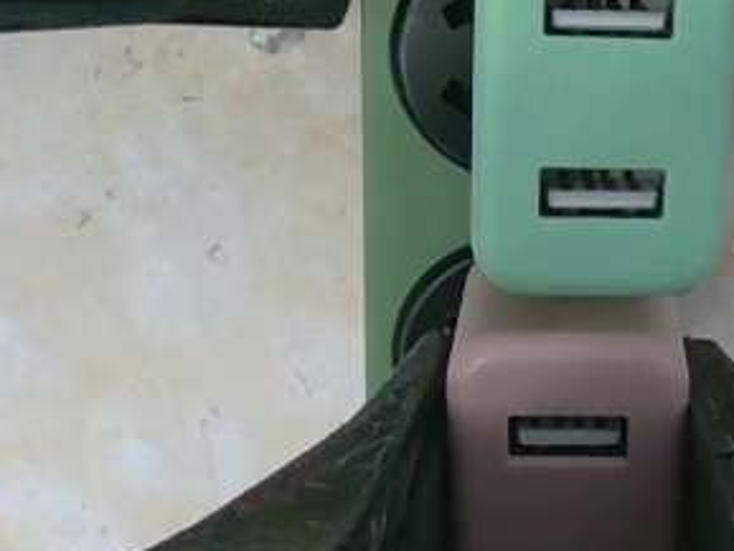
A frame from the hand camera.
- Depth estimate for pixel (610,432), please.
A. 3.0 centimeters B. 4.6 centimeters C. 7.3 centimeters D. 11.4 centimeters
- D
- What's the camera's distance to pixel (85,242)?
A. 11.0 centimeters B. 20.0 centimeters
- B
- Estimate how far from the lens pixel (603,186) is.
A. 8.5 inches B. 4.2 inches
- B
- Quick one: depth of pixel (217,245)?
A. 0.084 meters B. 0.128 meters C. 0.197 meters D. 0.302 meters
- C
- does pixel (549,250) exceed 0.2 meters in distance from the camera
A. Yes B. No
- B
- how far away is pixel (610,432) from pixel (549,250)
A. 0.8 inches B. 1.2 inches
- A
